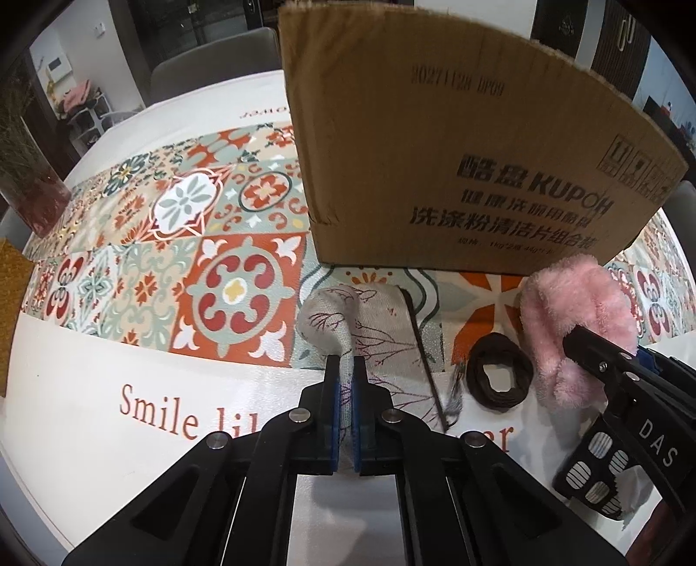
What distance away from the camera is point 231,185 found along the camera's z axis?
0.230 meters

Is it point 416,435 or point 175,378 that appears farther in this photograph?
point 175,378

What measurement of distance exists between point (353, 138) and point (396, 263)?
9.5cm

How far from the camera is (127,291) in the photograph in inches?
7.21

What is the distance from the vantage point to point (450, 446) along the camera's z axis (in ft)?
0.211

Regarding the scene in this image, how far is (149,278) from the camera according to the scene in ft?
0.615

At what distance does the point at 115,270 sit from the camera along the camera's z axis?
0.640 feet

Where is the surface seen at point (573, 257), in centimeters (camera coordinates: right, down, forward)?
(13.8, -2.4, 11.7)

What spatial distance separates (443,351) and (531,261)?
0.296ft

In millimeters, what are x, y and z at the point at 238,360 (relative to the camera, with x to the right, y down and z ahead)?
(-67, 41, 156)

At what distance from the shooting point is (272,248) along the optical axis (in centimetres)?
19.2

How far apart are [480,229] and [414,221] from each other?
0.125ft

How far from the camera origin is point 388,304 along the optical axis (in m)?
0.157

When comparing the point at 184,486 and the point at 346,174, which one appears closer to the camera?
the point at 184,486

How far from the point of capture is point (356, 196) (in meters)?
0.117

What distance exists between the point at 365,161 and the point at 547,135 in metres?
0.079

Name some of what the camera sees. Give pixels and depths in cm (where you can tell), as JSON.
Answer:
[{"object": "dark brown hair tie", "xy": [500, 370]}, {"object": "cardboard box", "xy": [457, 144], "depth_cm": 8.5}, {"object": "tiled tablecloth", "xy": [131, 261], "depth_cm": 19.8}, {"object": "grey linen pouch", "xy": [370, 322], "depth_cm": 14.8}]

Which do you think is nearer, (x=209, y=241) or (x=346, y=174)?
(x=346, y=174)
